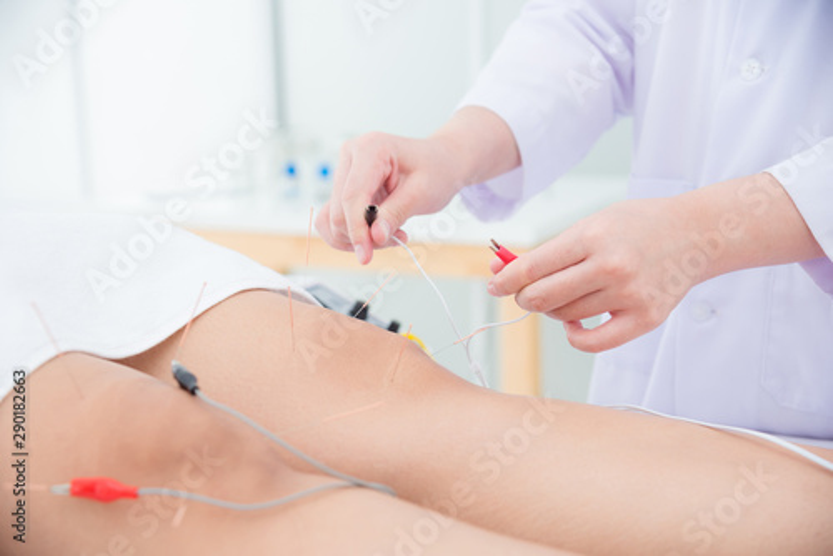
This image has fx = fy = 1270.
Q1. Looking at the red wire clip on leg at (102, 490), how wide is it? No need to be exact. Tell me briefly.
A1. About 1 cm across.

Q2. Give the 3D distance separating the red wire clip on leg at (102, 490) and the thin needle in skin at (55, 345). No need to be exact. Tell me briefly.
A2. Approximately 12 cm.

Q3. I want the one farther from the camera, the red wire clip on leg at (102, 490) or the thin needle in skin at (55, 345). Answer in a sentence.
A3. I think the thin needle in skin.

